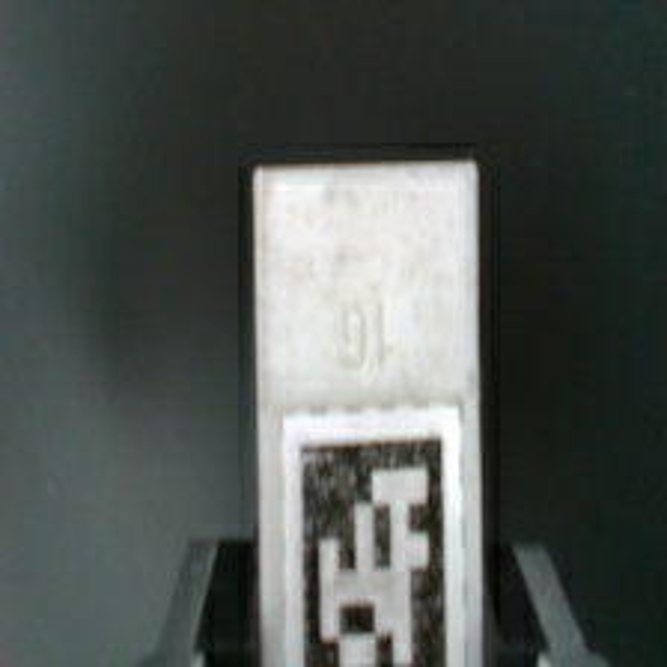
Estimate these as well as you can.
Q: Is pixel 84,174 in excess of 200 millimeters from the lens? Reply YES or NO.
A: NO.
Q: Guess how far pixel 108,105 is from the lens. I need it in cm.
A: 8.7 centimeters.
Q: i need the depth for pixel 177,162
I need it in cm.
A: 8.8 centimeters.
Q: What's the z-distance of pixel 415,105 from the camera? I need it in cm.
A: 8.8 centimeters.
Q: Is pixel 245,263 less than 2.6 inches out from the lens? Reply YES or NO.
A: NO.
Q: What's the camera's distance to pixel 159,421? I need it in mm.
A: 95 millimeters.
